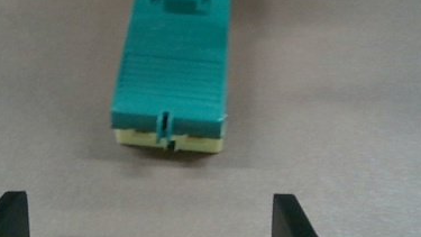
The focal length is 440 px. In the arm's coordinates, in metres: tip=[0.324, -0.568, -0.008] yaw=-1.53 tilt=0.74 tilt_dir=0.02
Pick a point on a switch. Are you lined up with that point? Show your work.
Switch: at (175, 68)
Spot straight below the gripper: (150, 219)
Gap right in the image ≈ 0.011 m
Gap up in the image ≈ 0.049 m
Image right, in the arm's axes = (cos(yaw), sin(yaw)) = (cos(-1.53), sin(-1.53)) = (0.041, -0.999)
Image up, in the arm's axes = (-sin(yaw), cos(yaw)) = (0.999, 0.041)
Move = gap right × image right + gap up × image up = 0.011 × (0.041, -0.999) + 0.049 × (0.999, 0.041) = (0.049, -0.009) m
New position = tip + move = (0.324, -0.568) + (0.049, -0.009) = (0.373, -0.577) m
Length of the move = √(0.049² + (-0.009)²) = 0.050 m
Lined up (within 0.02 m)? 0.050 ≥ 0.02, so no
